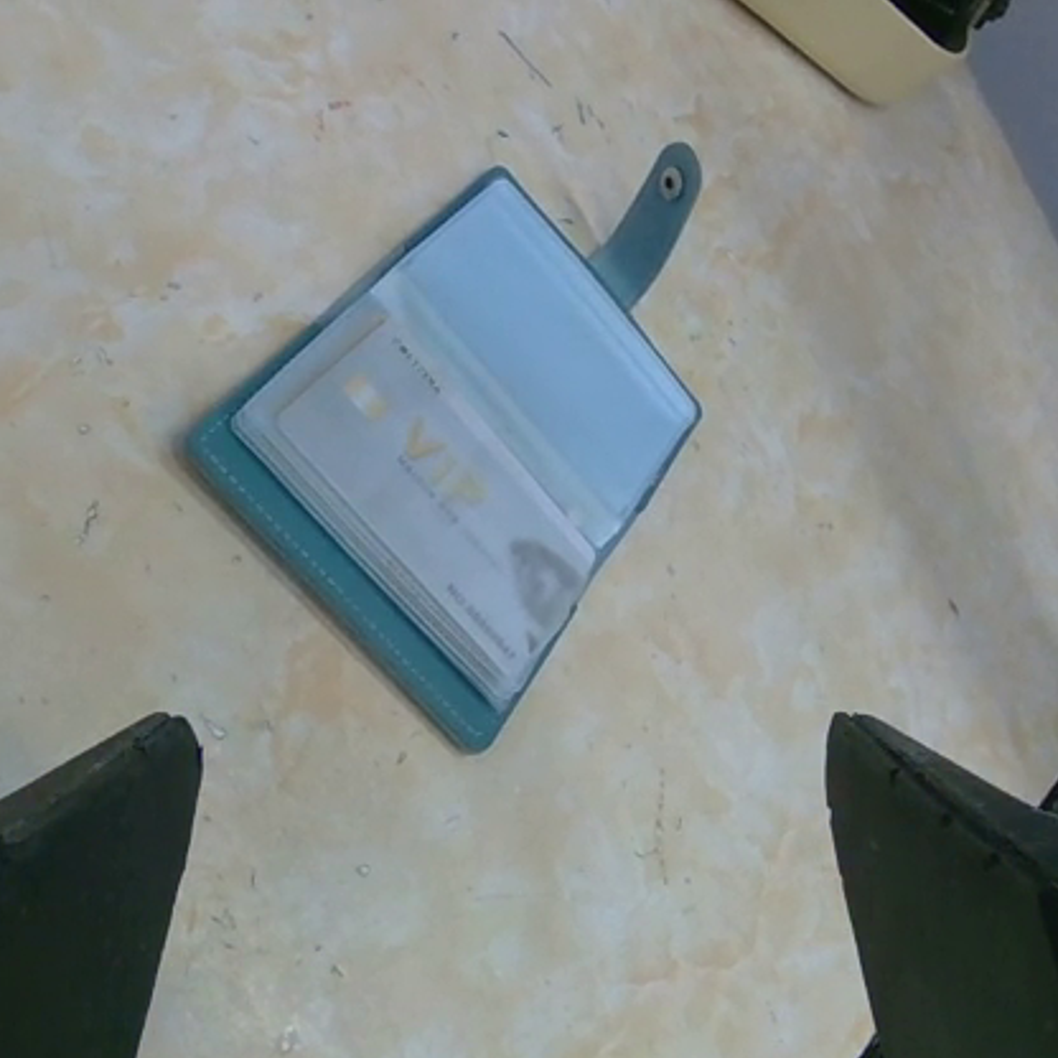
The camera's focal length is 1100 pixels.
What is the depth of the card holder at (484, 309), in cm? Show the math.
Actual size ≈ 10.0 cm
Edges: (390, 258), (635, 513)
Size in pixels = √((635 − 390)² + (513 − 258)²) = 354 px
Distance from the camera = focal length × actual size / size in pixels = 1100 × 10.0 / 354 = 31.1 cm
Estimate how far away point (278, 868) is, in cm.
23.8
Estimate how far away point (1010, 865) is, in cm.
9.5
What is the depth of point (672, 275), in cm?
38.8
